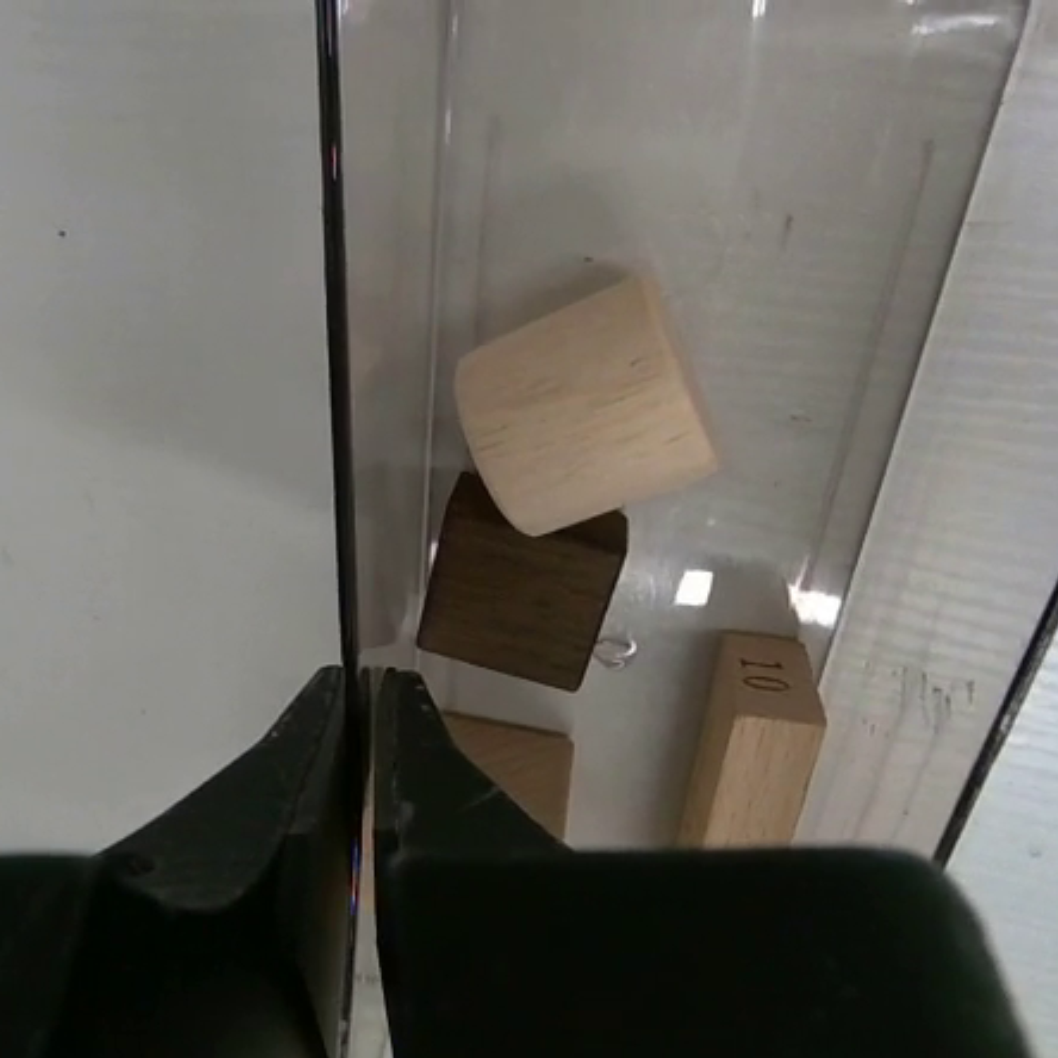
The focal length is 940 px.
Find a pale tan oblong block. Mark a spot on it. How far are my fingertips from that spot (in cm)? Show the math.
Where the fingertips would meet: at (363, 687), depth ≈ 14.9 cm
Pale tan oblong block: at (580, 415), depth ≈ 13.0 cm
Forward = object depth − fingertip depth = 13.0 − 14.9 = -1.9 cm
Right of the fingertips ≈ 3.1 cm
Down from the fingertips ≈ -4.0 cm
Straight-line distance = √(forward² + right² + down²) = √((-1.9)² + 3.1² + (-4.0)²) = 5.4 cm
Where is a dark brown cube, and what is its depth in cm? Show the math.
Location: (518, 601)
Edges: (438, 560), (606, 605)
Apparent size = √((606 − 438)² + (605 − 560)²) = 174 px
Physical size ≈ 2.8 cm
Depth = focal length × physical size / apparent size = 940 × 2.8 / 174 = 15.1 cm
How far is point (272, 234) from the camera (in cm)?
15.2
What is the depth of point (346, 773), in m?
0.124
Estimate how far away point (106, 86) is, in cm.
14.6
